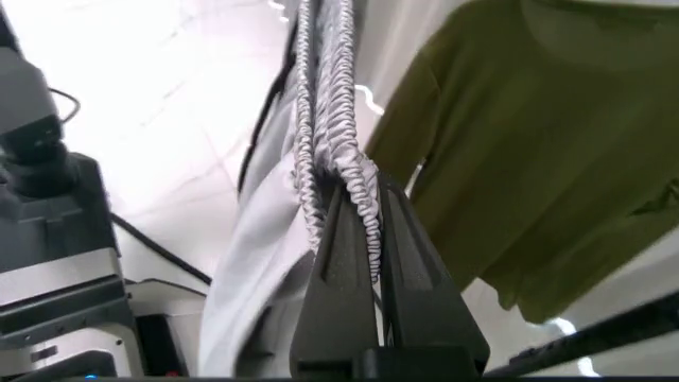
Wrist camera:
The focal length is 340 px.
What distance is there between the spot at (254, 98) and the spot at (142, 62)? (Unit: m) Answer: 0.524 m
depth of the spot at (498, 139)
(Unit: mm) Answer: 472 mm
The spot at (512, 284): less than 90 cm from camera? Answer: Yep
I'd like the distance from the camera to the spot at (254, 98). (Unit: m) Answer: 1.578 m
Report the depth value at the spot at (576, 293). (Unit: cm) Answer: 63.2 cm
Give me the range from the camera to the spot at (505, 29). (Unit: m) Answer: 0.366 m
